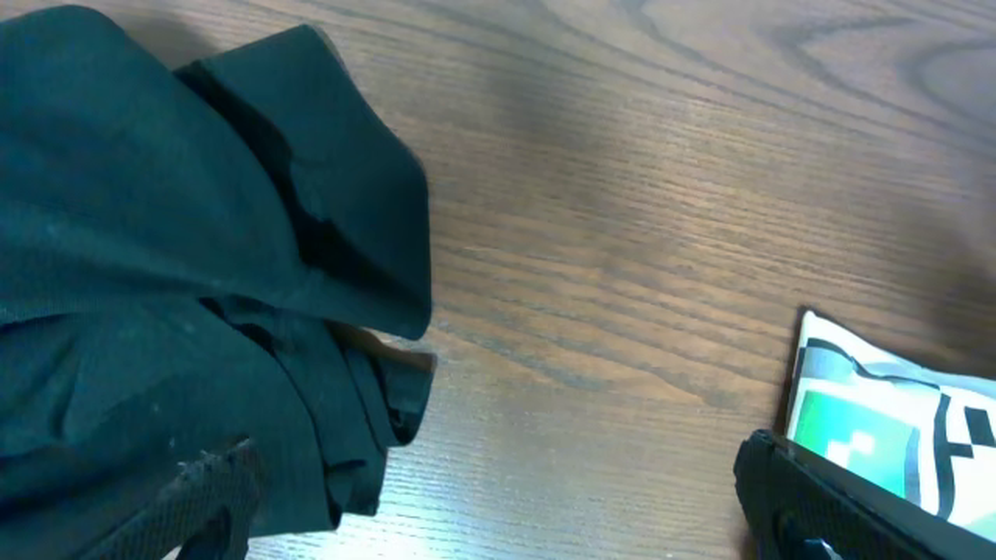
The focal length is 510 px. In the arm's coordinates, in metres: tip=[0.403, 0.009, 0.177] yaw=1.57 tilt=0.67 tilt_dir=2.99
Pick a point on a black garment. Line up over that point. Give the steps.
Black garment: pixel (215, 212)
Spot straight below the gripper: (457, 410)
Error right in the picture ~ -0.113 m
Error up in the picture ~ 0.087 m
Picture right, in the arm's axes = (cos(yaw), sin(yaw)) = (cos(1.57), sin(1.57)) = (0.001, 1.000)
Picture up, in the arm's axes = (-sin(yaw), cos(yaw)) = (-1.000, 0.001)
Move = error right * picture right + error up * picture up = -0.113 * (0.001, 1.000) + 0.087 * (-1.000, 0.001) = (-0.087, -0.113) m
New position = tip + move = (0.403, 0.009) + (-0.087, -0.113) = (0.316, -0.104) m
Distance to move = sqrt((-0.087)**2 + (-0.113)**2) = 0.143 m
Already lined up (within 0.02 m)? 0.143 >= 0.02, so no
